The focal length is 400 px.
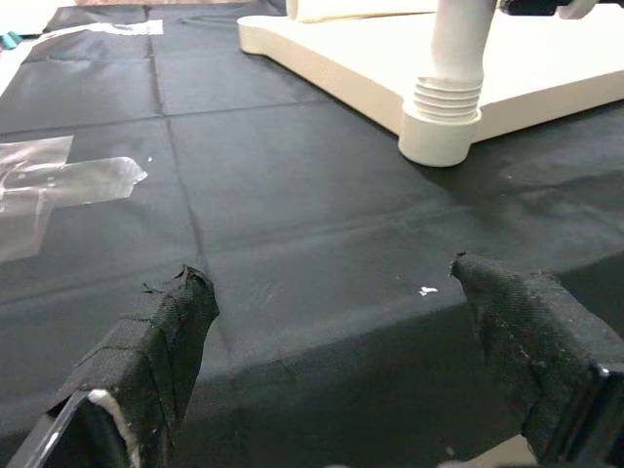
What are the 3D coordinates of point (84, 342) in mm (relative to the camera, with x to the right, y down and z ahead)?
(-97, 46, 169)

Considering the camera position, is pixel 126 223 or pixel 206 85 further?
pixel 206 85

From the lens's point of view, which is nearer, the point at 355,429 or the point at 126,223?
the point at 355,429

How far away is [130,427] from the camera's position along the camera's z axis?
0.07 metres

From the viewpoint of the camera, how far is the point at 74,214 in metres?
0.24

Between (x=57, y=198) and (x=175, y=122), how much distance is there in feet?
0.41

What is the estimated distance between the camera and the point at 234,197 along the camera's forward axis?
257 mm

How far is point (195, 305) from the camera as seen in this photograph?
90 millimetres

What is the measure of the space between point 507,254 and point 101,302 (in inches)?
8.25

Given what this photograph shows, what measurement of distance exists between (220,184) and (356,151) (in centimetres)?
11.0

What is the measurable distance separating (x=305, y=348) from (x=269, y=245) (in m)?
0.07

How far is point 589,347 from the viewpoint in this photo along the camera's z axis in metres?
0.06

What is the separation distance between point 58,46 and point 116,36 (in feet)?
0.25

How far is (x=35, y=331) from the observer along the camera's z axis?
173 mm

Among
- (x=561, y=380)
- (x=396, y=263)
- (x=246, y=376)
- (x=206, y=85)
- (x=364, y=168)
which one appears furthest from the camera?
(x=206, y=85)

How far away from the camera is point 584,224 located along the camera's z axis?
0.792ft

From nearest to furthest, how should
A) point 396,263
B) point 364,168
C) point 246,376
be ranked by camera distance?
1. point 246,376
2. point 396,263
3. point 364,168

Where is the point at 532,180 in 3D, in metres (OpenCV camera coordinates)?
(0.156, -0.038, 0.281)

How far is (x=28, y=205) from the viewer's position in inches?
9.56

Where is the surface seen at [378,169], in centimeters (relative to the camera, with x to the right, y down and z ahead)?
(4.8, -4.8, 29.1)

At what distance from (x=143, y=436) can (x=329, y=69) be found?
1.254ft

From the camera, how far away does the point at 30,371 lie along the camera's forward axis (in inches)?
6.21
